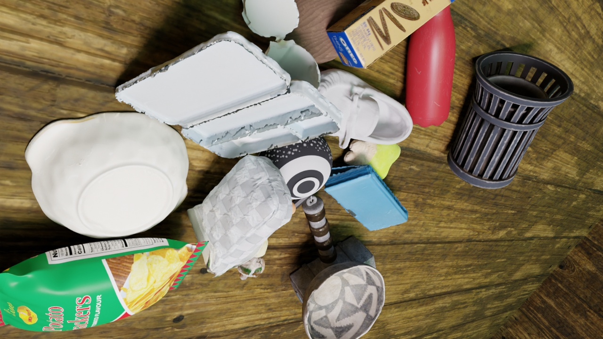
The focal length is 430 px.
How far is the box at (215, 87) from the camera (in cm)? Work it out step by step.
Edge pixels: (116, 88), (340, 122)
Physical span ≈ 25.8 cm
Span in pixels = √((340 − 116)² + (122 − 88)²) = 227 px
Distance = focal length × physical span ÷ span in pixels = 430 × 25.8 ÷ 227 = 48.9 cm
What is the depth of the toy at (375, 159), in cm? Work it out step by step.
Edge pixels: (350, 142), (395, 161)
Physical span ≈ 8.7 cm
Span in pixels = √((395 − 350)² + (161 − 142)²) = 49 px
Distance = focal length × physical span ÷ span in pixels = 430 × 8.7 ÷ 49 = 76.3 cm
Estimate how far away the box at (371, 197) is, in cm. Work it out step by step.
Edge pixels: (337, 167), (398, 224)
Physical span ≈ 15.9 cm
Span in pixels = √((398 − 337)² + (224 − 167)²) = 83 px
Distance = focal length × physical span ÷ span in pixels = 430 × 15.9 ÷ 83 = 82.4 cm
